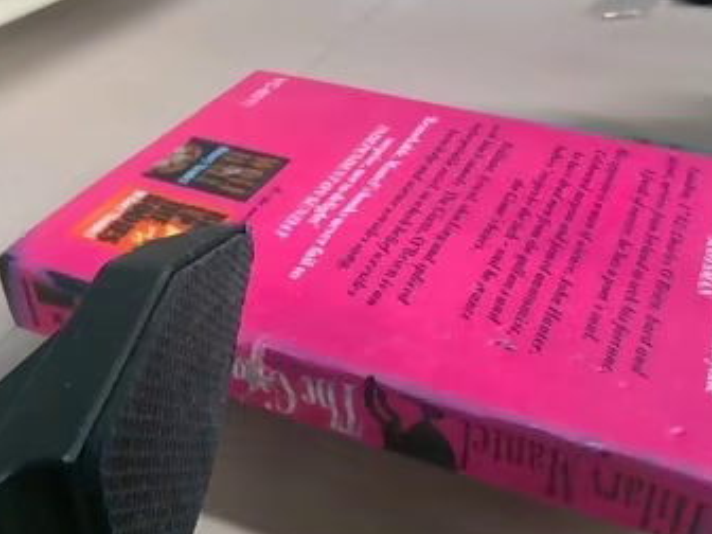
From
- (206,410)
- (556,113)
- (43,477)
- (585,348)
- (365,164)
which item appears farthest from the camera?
(556,113)

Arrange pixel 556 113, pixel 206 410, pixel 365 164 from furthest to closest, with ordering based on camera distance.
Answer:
pixel 556 113
pixel 365 164
pixel 206 410

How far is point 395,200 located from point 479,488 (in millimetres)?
98

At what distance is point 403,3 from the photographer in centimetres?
61.0

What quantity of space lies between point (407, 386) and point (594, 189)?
0.113 meters

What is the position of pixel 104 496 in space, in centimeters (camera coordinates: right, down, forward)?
(-1.9, 1.7, 6.5)

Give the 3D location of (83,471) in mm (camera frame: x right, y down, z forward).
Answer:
(-20, 15, 64)

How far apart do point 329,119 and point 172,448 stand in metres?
0.266

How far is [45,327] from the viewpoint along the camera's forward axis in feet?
0.913

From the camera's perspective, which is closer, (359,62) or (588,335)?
(588,335)

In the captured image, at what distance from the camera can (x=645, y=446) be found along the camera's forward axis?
194 mm

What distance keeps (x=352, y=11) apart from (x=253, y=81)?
10.08 inches

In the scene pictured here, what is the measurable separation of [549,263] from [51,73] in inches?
15.03

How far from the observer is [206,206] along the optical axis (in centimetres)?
28.6

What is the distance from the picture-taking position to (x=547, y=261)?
10.01 inches

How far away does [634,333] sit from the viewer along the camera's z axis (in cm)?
22.6

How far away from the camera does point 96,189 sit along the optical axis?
0.297m

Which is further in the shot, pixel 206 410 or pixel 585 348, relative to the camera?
pixel 585 348

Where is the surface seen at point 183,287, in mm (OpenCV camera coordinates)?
(-16, 2, 82)

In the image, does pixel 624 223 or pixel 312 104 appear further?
pixel 312 104

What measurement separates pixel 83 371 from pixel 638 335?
18.4cm

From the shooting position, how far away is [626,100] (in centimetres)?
46.0

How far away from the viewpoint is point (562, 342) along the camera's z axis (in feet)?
0.739
